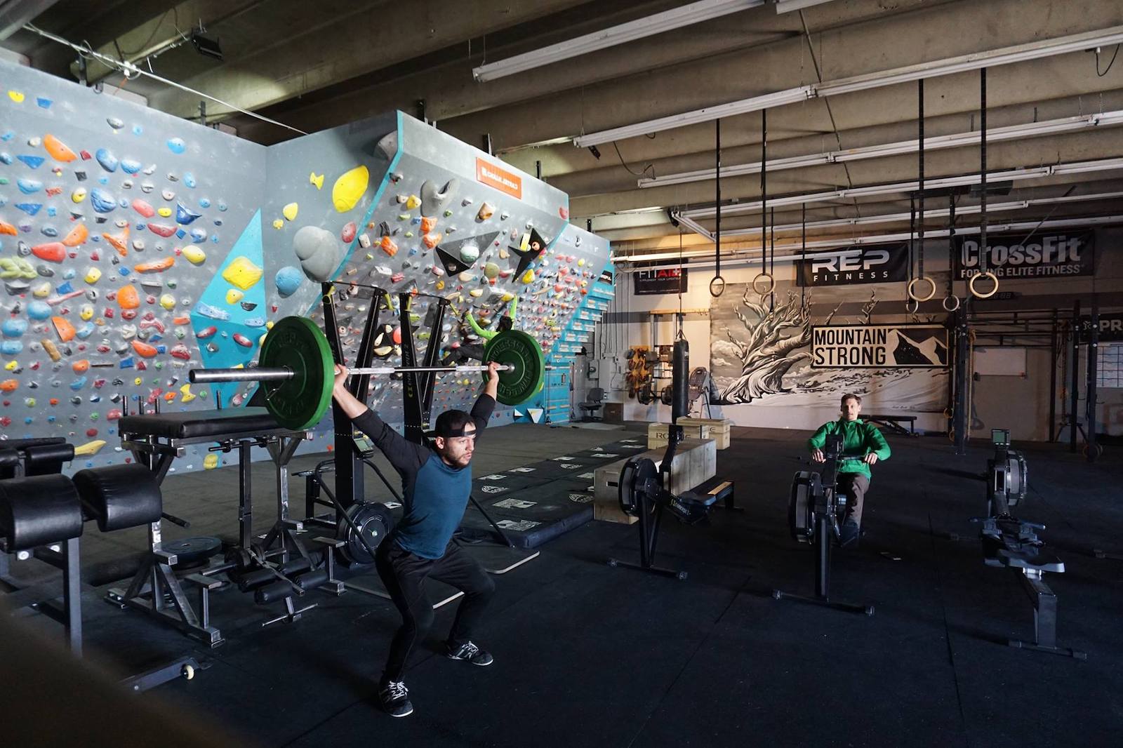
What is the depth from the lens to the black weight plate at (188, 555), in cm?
285.0
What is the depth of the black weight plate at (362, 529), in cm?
295.5
